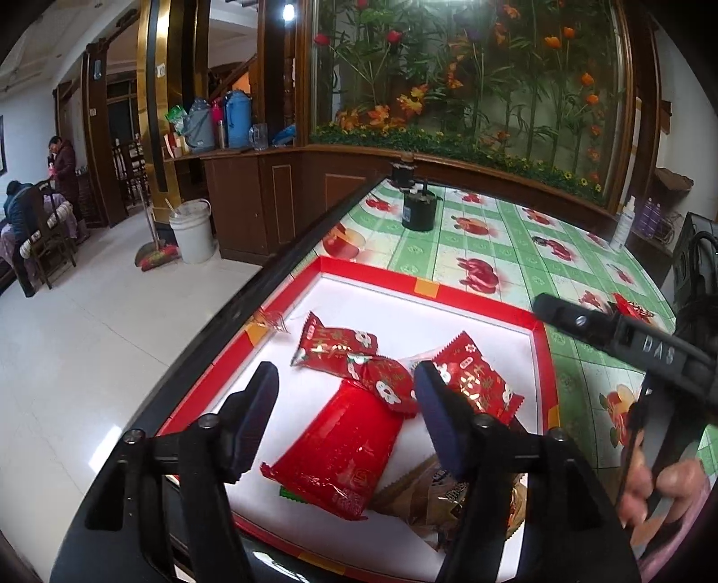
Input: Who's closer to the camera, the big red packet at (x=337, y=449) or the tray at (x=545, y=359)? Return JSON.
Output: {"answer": "big red packet"}
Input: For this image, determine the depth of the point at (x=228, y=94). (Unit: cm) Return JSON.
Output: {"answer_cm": 120.4}
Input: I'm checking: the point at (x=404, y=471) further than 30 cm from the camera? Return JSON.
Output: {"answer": false}
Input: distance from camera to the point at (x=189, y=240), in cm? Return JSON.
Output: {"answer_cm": 161.1}
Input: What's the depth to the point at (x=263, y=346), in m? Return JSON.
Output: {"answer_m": 0.234}
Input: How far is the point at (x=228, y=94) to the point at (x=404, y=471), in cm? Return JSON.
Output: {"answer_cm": 181.7}
